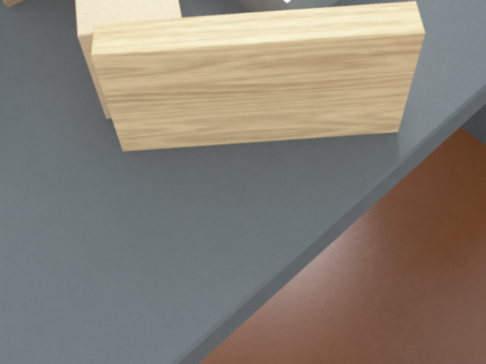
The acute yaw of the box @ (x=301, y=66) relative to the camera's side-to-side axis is 3 degrees.
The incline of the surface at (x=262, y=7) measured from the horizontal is 90 degrees.
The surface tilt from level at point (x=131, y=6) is 0 degrees.
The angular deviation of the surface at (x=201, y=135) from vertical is 0 degrees.
